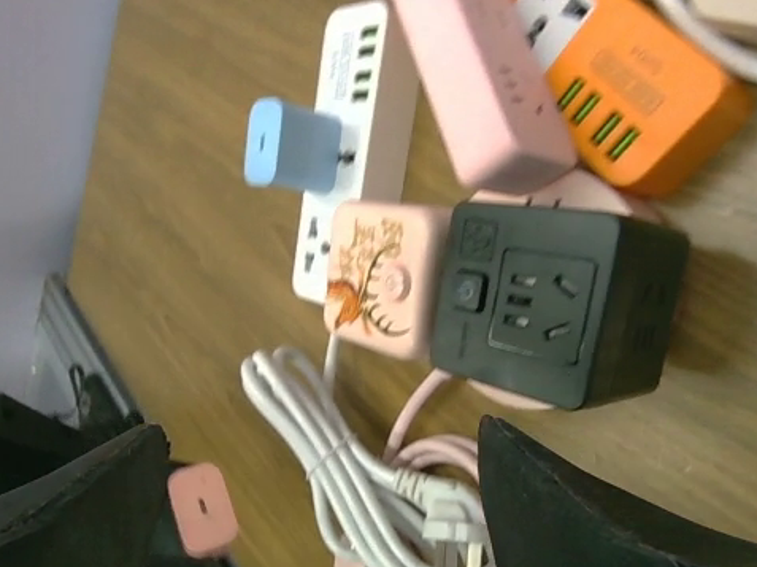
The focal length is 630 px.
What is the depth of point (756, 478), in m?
0.223
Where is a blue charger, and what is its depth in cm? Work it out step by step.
Location: (292, 151)
Opposite edges: (248, 140), (339, 151)
Apparent span = sqrt((339 - 248)^2 + (151 - 140)^2) = 92 px
Physical span: about 4.9 cm
Depth = focal length * physical span / apparent span = 630 * 4.9 / 92 = 33.6 cm
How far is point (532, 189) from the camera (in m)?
0.243
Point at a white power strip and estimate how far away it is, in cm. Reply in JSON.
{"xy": [368, 83], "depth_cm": 31.8}
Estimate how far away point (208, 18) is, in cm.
49.1
